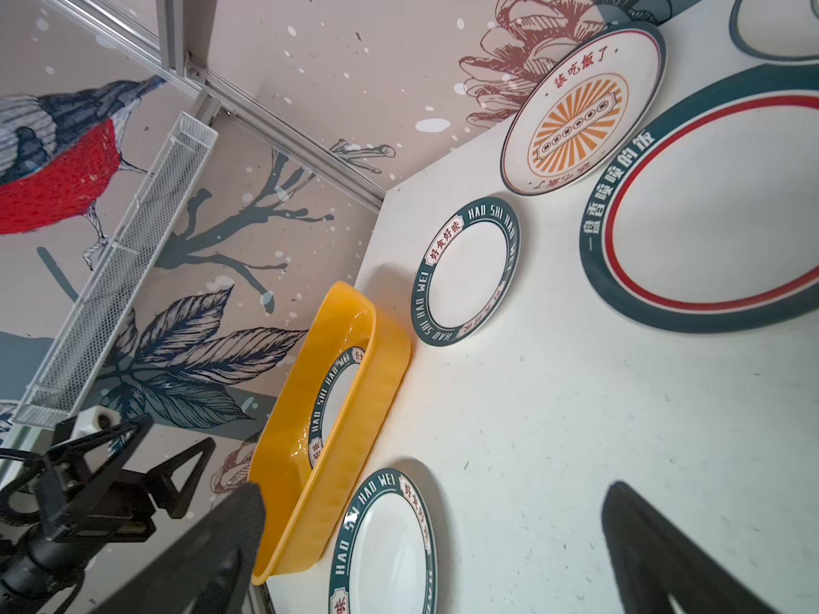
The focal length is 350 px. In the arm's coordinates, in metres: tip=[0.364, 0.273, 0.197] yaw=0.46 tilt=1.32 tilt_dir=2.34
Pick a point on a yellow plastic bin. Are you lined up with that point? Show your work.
Yellow plastic bin: at (289, 523)
Where the gripper would land if lowered straight down: (686, 551)
Gap right in the image ≈ -0.370 m
Gap up in the image ≈ 0.054 m
Image right, in the arm's axes = (cos(yaw), sin(yaw)) = (cos(0.46), sin(0.46)) = (0.896, 0.444)
Image up, in the arm's axes = (-sin(yaw), cos(yaw)) = (-0.444, 0.896)
Move = gap right × image right + gap up × image up = -0.370 × (0.896, 0.444) + 0.054 × (-0.444, 0.896) = (-0.355, -0.116) m
Target = tip + move = (0.364, 0.273) + (-0.355, -0.116) = (0.009, 0.157) m
Distance to move = √((-0.355)² + (-0.116)²) = 0.373 m
Lined up (within 0.02 m)? 0.373 ≥ 0.02, so no
